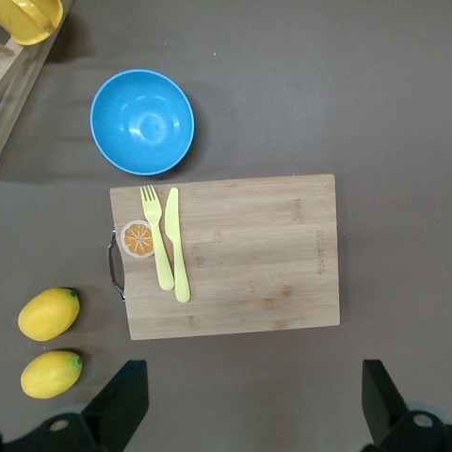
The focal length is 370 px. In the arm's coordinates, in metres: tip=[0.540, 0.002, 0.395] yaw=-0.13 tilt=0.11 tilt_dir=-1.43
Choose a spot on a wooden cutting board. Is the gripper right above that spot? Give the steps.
Wooden cutting board: at (260, 235)
Where the gripper would land: (263, 221)
Error right in the picture: about -0.006 m
Error up in the picture: about -0.021 m
Picture right, in the arm's axes = (cos(yaw), sin(yaw)) = (cos(-0.13), sin(-0.13)) = (0.992, -0.130)
Picture up, in the arm's axes = (-sin(yaw), cos(yaw)) = (0.130, 0.992)
Move = error right * picture right + error up * picture up = -0.006 * (0.992, -0.130) + (-0.021) * (0.130, 0.992) = (-0.009, -0.020) m
Target = tip + move = (0.540, 0.002) + (-0.009, -0.020) = (0.531, -0.018) m
Distance to move = sqrt((-0.009)^2 + (-0.020)^2) = 0.022 m
Lined up (within 0.02 m)? 0.022 >= 0.02, so no
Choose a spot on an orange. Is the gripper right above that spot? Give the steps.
Orange: at (137, 239)
Where the gripper would land: (263, 221)
Error right in the picture: about -0.188 m
Error up in the picture: about -0.022 m
Picture right, in the arm's axes = (cos(yaw), sin(yaw)) = (cos(-0.13), sin(-0.13)) = (0.992, -0.130)
Picture up, in the arm's axes = (-sin(yaw), cos(yaw)) = (0.130, 0.992)
Move = error right * picture right + error up * picture up = -0.188 * (0.992, -0.130) + (-0.022) * (0.130, 0.992) = (-0.189, 0.003) m
Target = tip + move = (0.540, 0.002) + (-0.189, 0.003) = (0.351, 0.005) m
Distance to move = sqrt((-0.189)^2 + 0.003^2) = 0.189 m
Lined up (within 0.02 m)? 0.189 >= 0.02, so no
